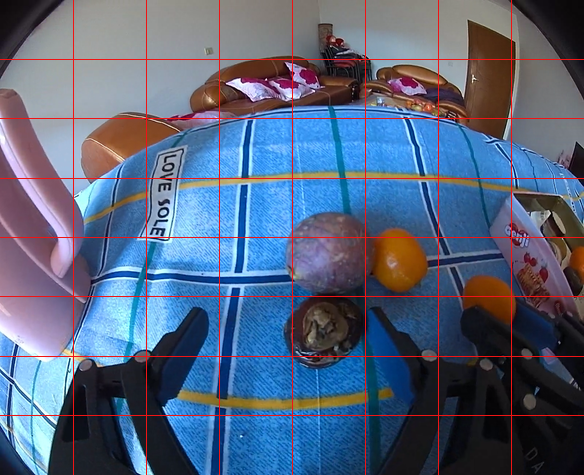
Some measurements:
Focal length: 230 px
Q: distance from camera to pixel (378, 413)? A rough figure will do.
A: Approximately 0.08 meters.
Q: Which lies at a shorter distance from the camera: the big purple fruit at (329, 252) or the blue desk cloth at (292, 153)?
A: The big purple fruit.
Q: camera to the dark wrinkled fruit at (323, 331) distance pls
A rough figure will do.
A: Approximately 0.10 meters.
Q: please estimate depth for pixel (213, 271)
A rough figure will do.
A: Approximately 0.15 meters.
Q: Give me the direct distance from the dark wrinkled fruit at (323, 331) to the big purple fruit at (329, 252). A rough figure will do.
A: Approximately 0.04 meters.
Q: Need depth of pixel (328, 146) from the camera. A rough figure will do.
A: Approximately 0.17 meters.
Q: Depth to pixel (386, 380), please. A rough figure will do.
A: Approximately 0.09 meters.
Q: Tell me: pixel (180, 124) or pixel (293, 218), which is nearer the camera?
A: Pixel (293, 218).
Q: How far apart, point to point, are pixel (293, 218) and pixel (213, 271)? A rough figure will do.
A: Approximately 0.07 meters.
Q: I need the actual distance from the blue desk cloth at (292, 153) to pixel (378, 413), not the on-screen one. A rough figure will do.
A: Approximately 0.19 meters.
